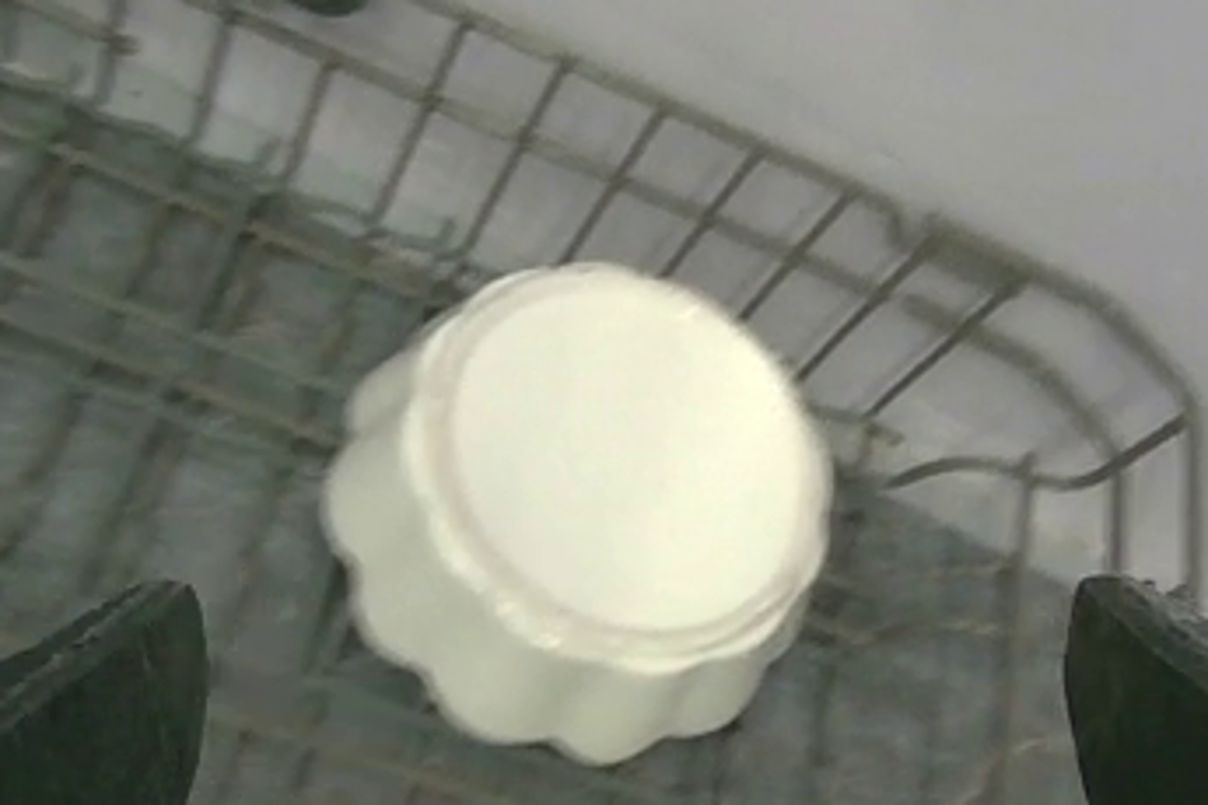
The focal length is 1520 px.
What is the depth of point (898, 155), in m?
0.422
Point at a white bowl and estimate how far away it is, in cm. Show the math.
Location: (589, 502)
Edges: (413, 343), (757, 687)
Apparent size = √((757 − 413)² + (687 − 343)²) = 486 px
Actual size ≈ 12.7 cm
Depth = focal length × actual size ÷ apparent size = 1520 × 12.7 ÷ 486 = 39.7 cm
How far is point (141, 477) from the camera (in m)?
0.403
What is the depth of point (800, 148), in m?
0.431
